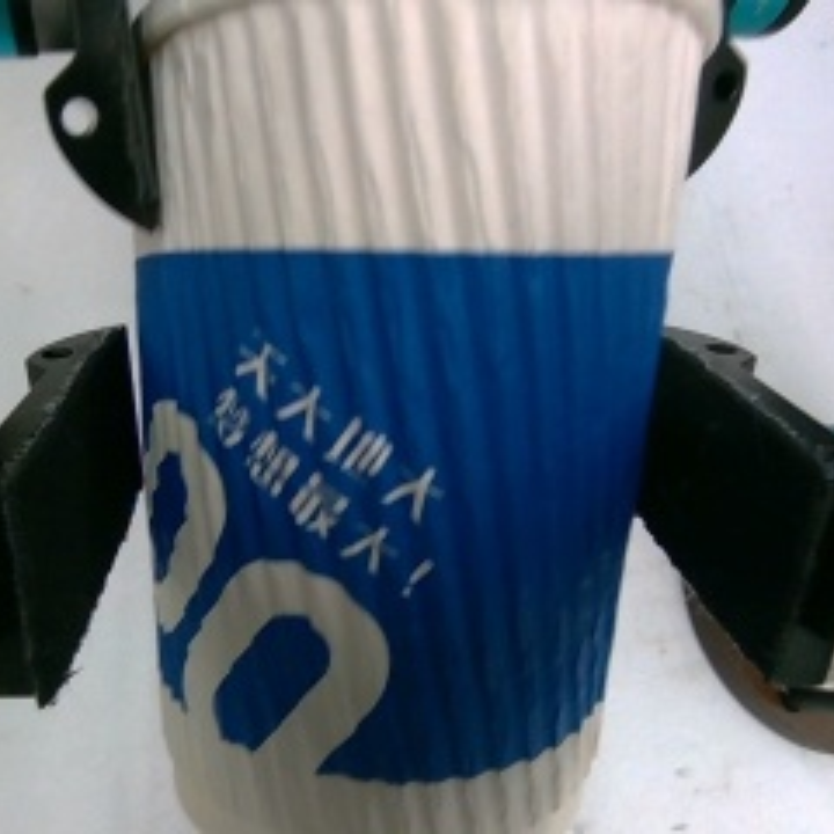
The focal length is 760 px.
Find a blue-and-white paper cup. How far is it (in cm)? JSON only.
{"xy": [425, 147], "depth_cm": 5.8}
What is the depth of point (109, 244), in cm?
22.7
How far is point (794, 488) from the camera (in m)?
0.072
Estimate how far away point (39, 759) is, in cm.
18.2
